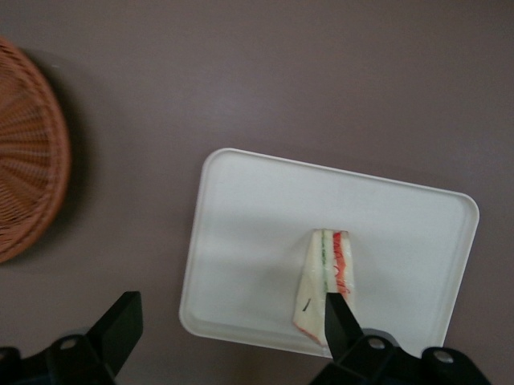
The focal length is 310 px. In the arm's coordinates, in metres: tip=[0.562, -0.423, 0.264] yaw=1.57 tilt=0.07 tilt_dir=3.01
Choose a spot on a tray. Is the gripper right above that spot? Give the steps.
Tray: at (261, 204)
Spot straight below the gripper: (247, 216)
Error right in the picture ≈ 0.019 m
Error up in the picture ≈ 0.017 m
Picture right, in the arm's axes = (cos(yaw), sin(yaw)) = (cos(1.57), sin(1.57)) = (0.001, 1.000)
Picture up, in the arm's axes = (-sin(yaw), cos(yaw)) = (-1.000, 0.001)
Move = error right × picture right + error up × picture up = 0.019 × (0.001, 1.000) + 0.017 × (-1.000, 0.001) = (-0.017, 0.019) m
New position = tip + move = (0.562, -0.423) + (-0.017, 0.019) = (0.545, -0.404) m
Length of the move = √((-0.017)² + 0.019²) = 0.025 m
Lined up (within 0.02 m)? 0.025 ≥ 0.02, so no
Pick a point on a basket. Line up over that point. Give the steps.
Basket: at (34, 143)
Spot straight below the gripper: (247, 216)
Error right in the picture ≈ -0.268 m
Error up in the picture ≈ 0.099 m
Picture right, in the arm's axes = (cos(yaw), sin(yaw)) = (cos(1.57), sin(1.57)) = (0.001, 1.000)
Picture up, in the arm's axes = (-sin(yaw), cos(yaw)) = (-1.000, 0.001)
Move = error right × picture right + error up × picture up = -0.268 × (0.001, 1.000) + 0.099 × (-1.000, 0.001) = (-0.099, -0.268) m
New position = tip + move = (0.562, -0.423) + (-0.099, -0.268) = (0.463, -0.691) m
Length of the move = √((-0.099)² + (-0.268)²) = 0.286 m
Lined up already (within 0.02 m)? 0.286 ≥ 0.02, so no
